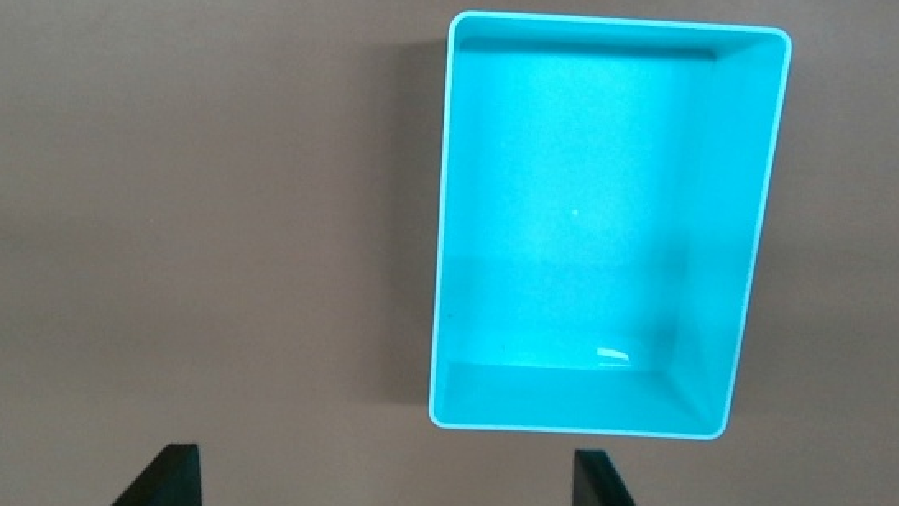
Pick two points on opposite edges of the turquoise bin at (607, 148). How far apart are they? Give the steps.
True size ≈ 26.2 cm
Opposite edges: (440, 218), (758, 234)
Apparent size = √((758 − 440)² + (234 − 218)²) = 318 px
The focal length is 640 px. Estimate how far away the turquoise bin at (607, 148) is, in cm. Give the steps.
Distance from the camera = focal length × true size / apparent size = 640 × 26.2 / 318 = 52.7 cm
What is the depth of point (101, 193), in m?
0.581
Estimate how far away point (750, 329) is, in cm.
60.4
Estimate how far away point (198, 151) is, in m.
0.573
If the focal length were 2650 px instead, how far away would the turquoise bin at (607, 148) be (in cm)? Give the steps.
Distance from the camera = focal length × true size / apparent size = 2650 × 26.2 / 318 = 218.3 cm
